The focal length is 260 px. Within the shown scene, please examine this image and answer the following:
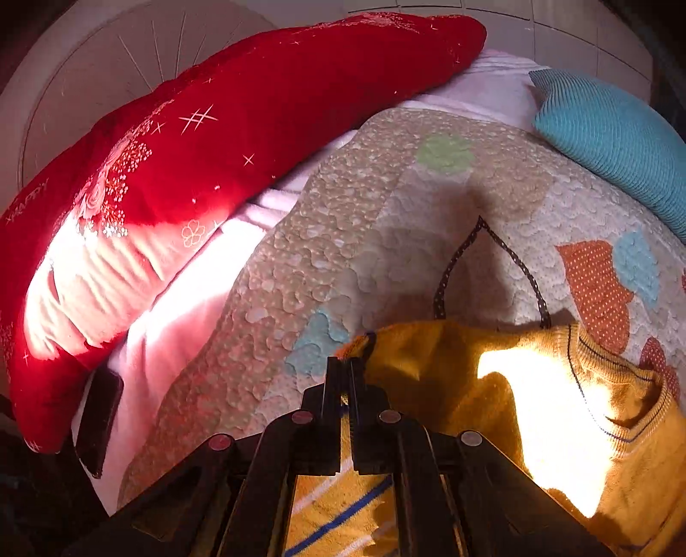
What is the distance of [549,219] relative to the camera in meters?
0.187

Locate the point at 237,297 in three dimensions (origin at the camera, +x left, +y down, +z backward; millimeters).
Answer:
(93, 2, -231)

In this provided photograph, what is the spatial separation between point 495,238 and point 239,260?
0.808 feet

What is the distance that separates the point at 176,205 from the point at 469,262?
0.280 metres

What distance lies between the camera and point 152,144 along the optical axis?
0.612 feet

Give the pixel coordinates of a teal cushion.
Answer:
(618, 137)

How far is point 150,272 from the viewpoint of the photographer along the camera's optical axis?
0.237m

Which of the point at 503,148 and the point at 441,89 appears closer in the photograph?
the point at 503,148

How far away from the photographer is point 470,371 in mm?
149

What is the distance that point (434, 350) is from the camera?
0.161 meters

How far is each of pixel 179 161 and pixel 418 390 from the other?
28.6 cm

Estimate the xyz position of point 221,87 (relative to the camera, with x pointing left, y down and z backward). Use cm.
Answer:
(12.8, -22.8, -19.9)

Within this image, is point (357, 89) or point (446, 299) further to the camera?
point (357, 89)

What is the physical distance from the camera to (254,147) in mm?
239

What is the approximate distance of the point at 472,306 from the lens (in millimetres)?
184

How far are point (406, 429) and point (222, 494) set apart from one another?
0.055 metres

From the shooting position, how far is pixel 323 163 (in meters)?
0.294

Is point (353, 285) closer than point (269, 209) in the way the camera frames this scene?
Yes
